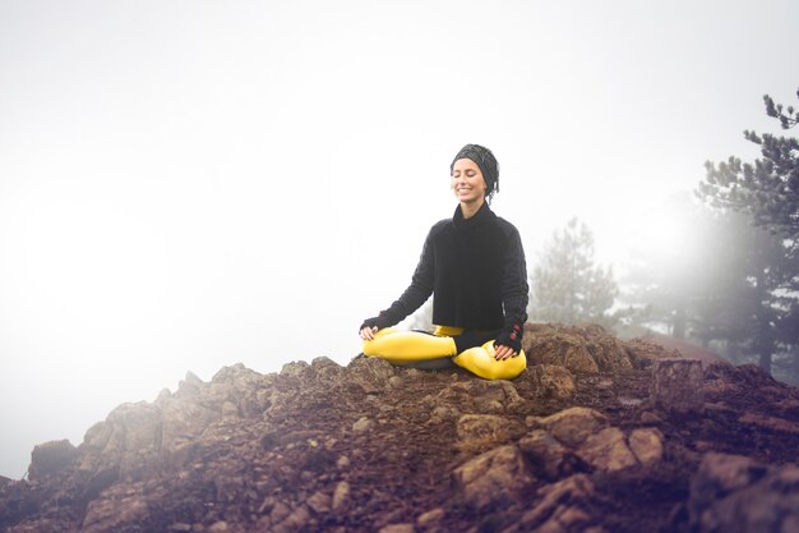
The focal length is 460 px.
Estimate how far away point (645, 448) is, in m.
2.309
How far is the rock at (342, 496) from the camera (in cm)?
241.2
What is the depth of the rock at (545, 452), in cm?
236.7
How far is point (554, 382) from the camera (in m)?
3.664
